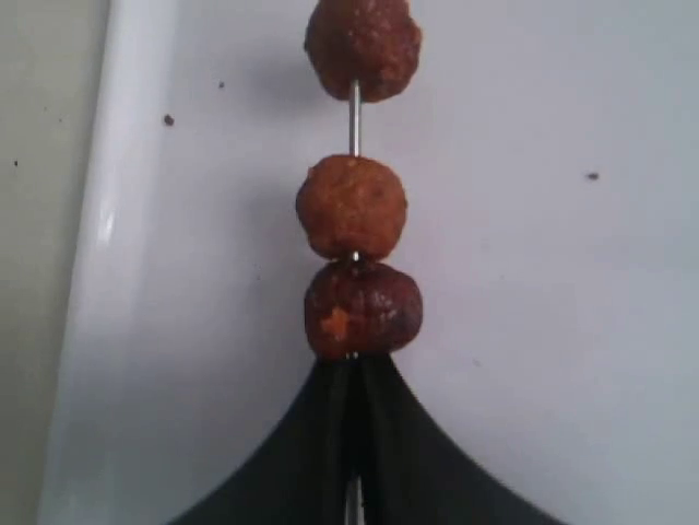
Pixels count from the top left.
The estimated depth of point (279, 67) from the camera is 15.5 centimeters.
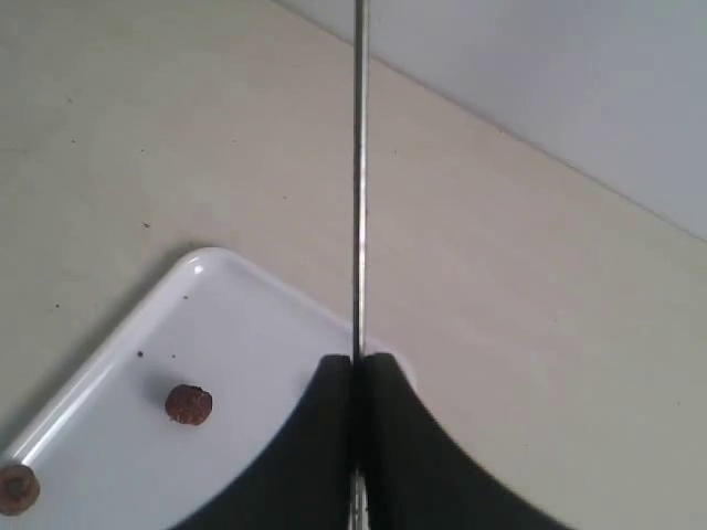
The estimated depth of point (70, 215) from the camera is 40.0 centimeters.
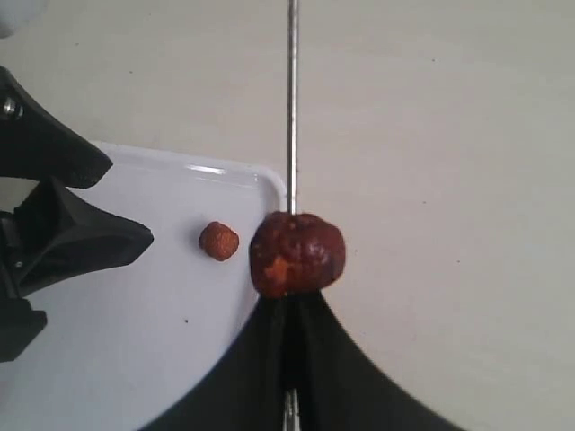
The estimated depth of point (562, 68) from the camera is 28.4 centimeters.
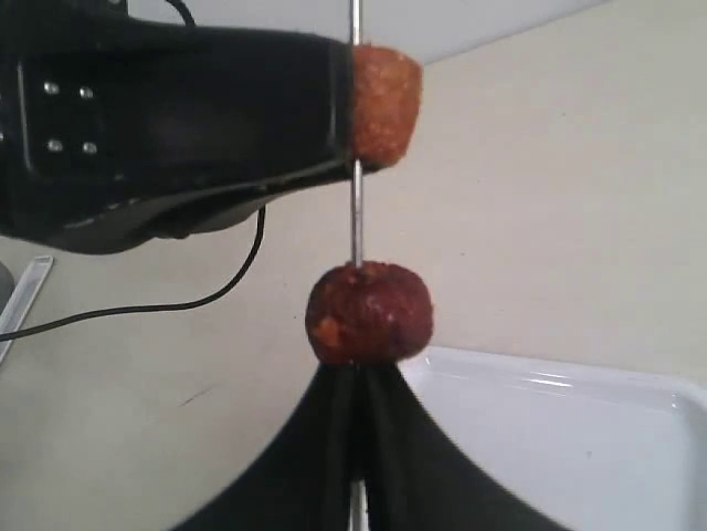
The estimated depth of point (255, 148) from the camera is 10.1 centimeters.
